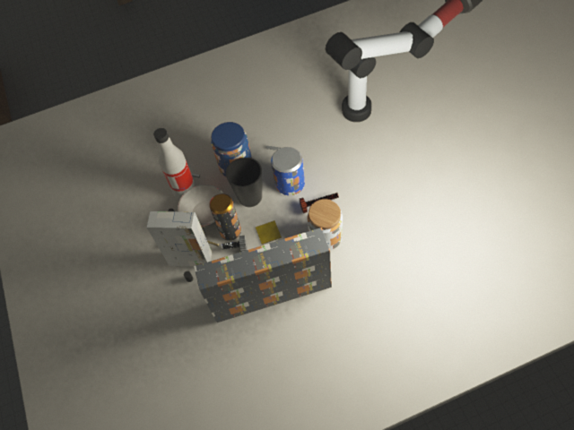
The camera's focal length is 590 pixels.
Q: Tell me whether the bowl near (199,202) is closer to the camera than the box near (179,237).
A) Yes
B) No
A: B
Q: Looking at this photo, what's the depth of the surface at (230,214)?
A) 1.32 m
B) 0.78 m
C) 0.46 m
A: A
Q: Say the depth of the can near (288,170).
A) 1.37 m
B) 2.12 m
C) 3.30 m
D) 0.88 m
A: A
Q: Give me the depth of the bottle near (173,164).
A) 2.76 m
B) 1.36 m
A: B
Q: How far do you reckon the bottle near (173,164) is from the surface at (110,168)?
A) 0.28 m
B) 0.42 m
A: A
